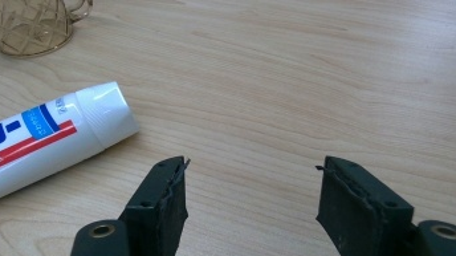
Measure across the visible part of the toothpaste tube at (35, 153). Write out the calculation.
Physical span ≈ 3.9 cm
Endpoints: (17, 114), (45, 176)
Span in the image = √((45 − 17)² + (176 − 114)²) = 68 px
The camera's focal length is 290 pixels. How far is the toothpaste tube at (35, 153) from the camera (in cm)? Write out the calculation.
Depth = focal length × physical span / span in the image = 290 × 3.9 / 68 = 16.6 cm
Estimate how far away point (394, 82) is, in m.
0.24
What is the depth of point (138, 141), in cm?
19.9
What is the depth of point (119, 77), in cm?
24.1
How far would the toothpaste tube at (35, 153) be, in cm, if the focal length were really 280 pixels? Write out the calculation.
Depth = focal length × physical span / span in the image = 280 × 3.9 / 68 = 16.1 cm
